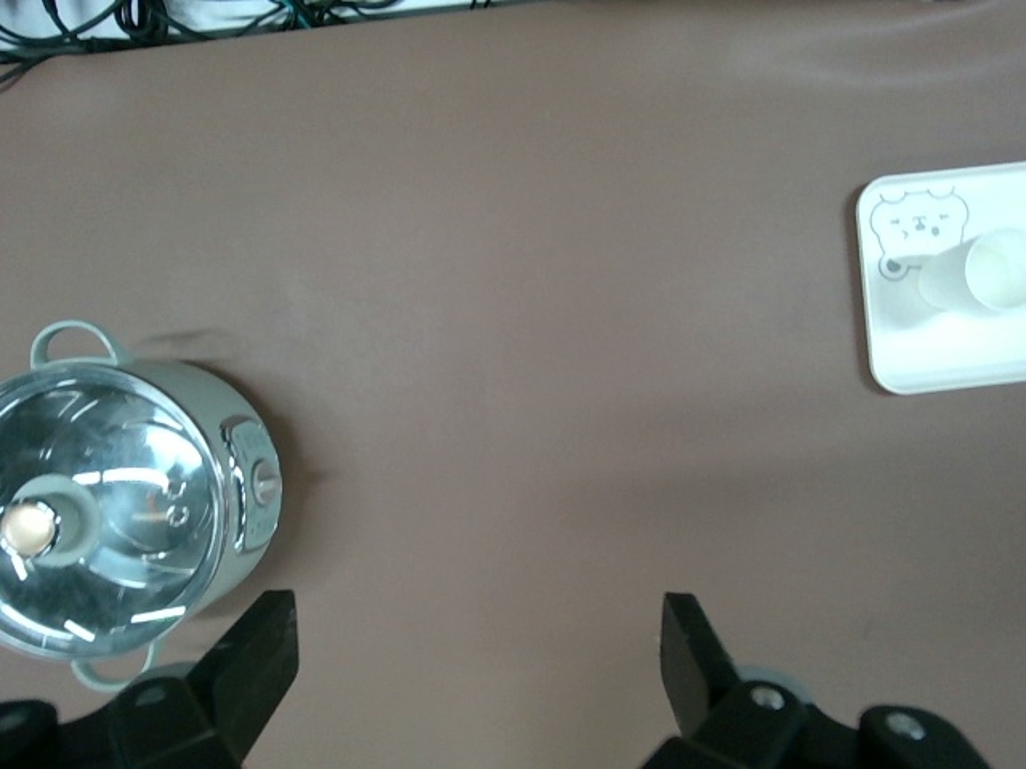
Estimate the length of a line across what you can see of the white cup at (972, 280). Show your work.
Physical span: about 6.7 cm
Edges: (972, 241), (972, 313)
Span in pixels = 313 - 241 = 72 px
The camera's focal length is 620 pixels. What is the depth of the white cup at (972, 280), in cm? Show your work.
Depth = focal length * physical span / span in pixels = 620 * 6.7 / 72 = 57.7 cm
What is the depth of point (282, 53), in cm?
62.4
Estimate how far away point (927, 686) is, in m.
0.648
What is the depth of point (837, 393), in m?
0.640
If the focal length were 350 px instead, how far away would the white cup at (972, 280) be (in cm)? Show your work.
Depth = focal length * physical span / span in pixels = 350 * 6.7 / 72 = 32.6 cm
